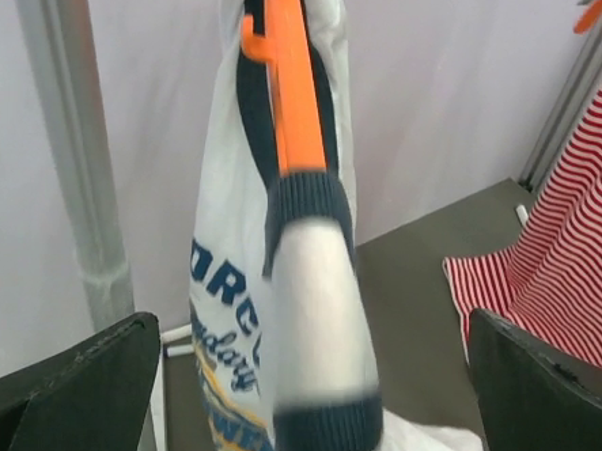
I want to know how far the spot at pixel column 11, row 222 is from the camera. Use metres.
0.426 m
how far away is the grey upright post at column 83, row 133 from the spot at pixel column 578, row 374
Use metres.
0.163 m
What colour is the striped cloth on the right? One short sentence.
It's red and white.
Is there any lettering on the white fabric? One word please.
Yes
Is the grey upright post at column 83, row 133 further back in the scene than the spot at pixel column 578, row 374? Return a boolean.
true
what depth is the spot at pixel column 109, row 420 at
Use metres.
0.113 m
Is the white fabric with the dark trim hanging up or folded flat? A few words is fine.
Hanging up
